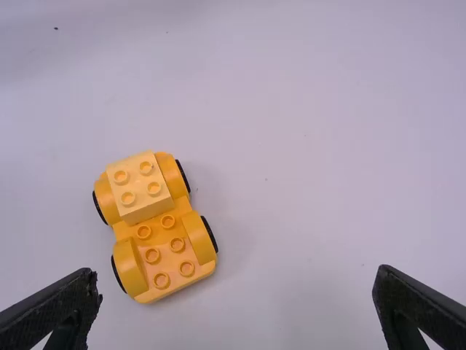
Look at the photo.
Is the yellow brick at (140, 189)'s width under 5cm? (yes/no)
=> yes
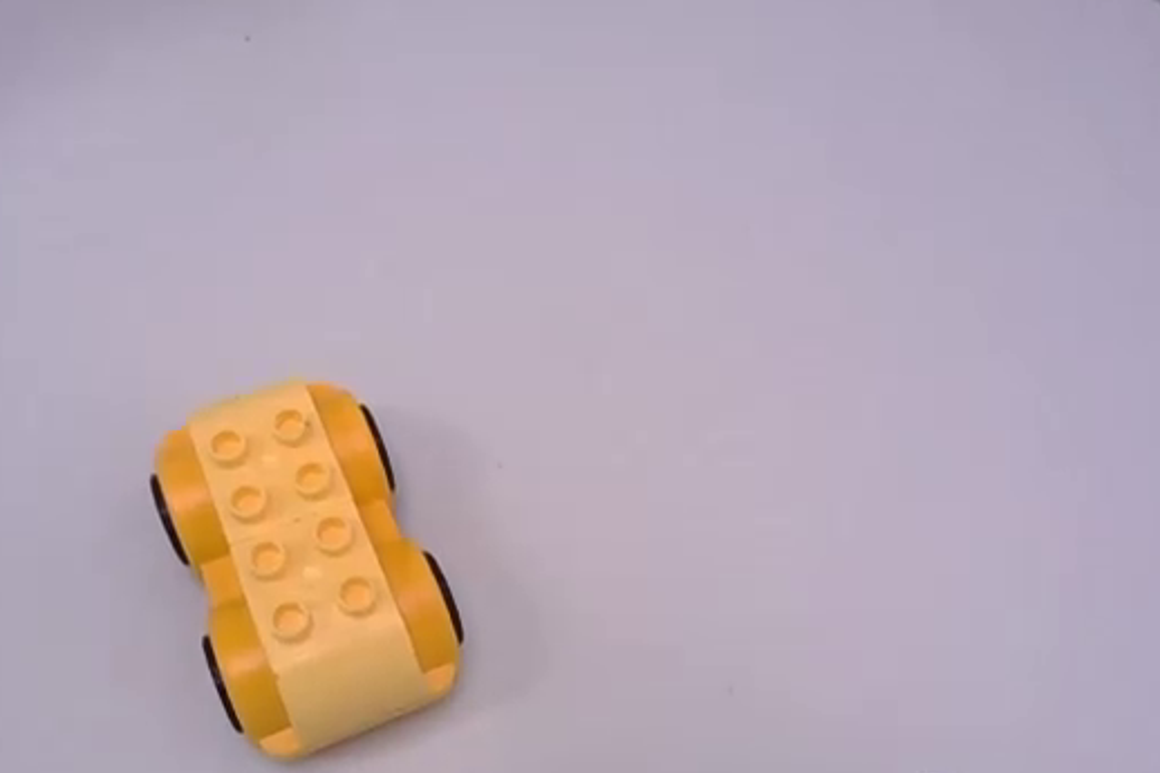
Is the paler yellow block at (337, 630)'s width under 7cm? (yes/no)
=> yes
